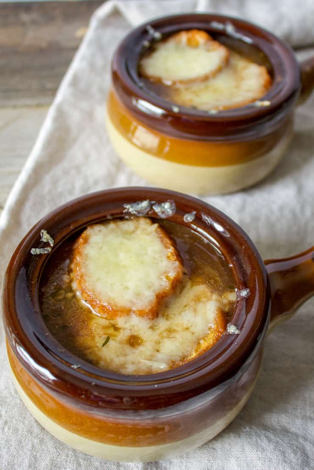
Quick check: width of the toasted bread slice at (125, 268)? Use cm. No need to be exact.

5 cm.

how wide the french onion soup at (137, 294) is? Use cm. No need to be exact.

9 cm.

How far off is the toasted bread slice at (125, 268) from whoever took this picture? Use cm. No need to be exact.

43 cm.

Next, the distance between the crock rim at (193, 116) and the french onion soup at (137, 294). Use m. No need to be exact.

0.14 m.

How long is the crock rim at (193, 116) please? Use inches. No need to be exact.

5 in.

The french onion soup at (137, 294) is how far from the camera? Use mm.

422 mm.

